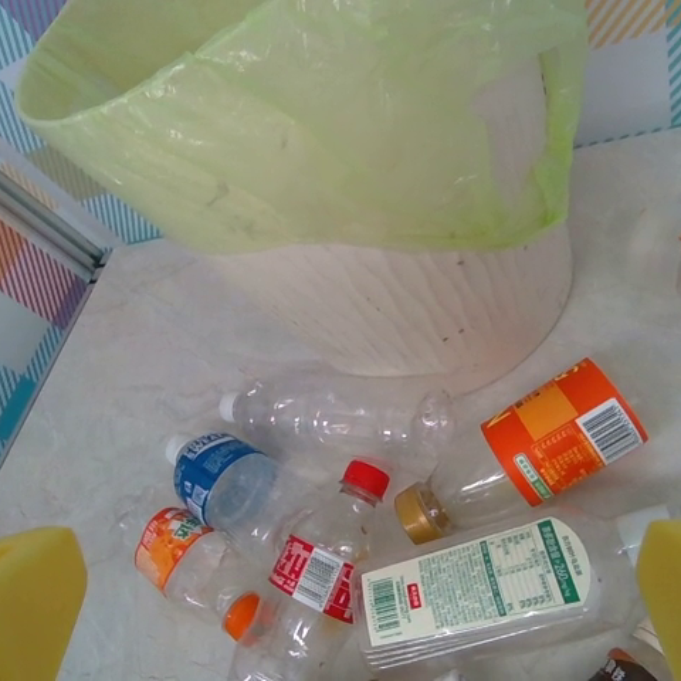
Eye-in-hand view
Which sideways direction, right or left, would bring the gripper nearer to the orange cap at column 240, row 613 as the camera sees it?
Left
After a horizontal flip of this photo, the gripper would be on which side of the orange cap at column 240, row 613: left or right?
Left
